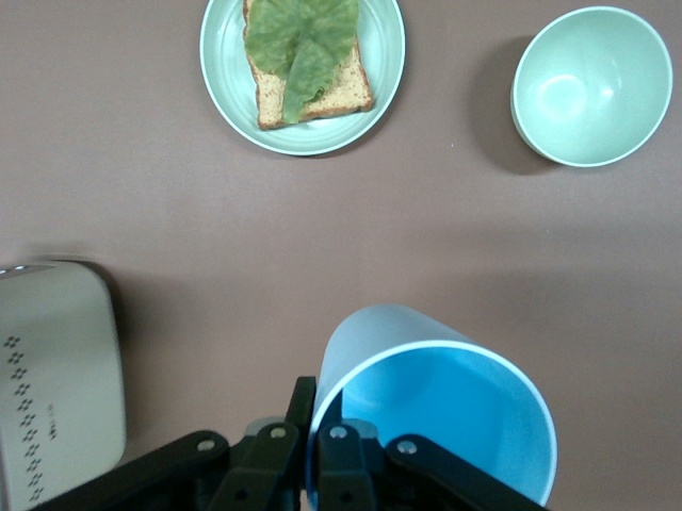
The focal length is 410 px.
[request] Which is the far one, point (93,360) or point (182,456)? Reply in plain English.
[reply] Point (93,360) sits farther back.
[request] Which is the far one, point (220,449) or point (619,235)? Reply in plain English.
[reply] Point (619,235) sits farther back.
[request] What's the depth of point (16,273) in this frame? Reply in plain English.
[reply] It's roughly 15.0 in from the lens.
[request] How far is point (49,36) from where the picture was taken? Reply in plain English.
[reply] Maybe 16.8 in.
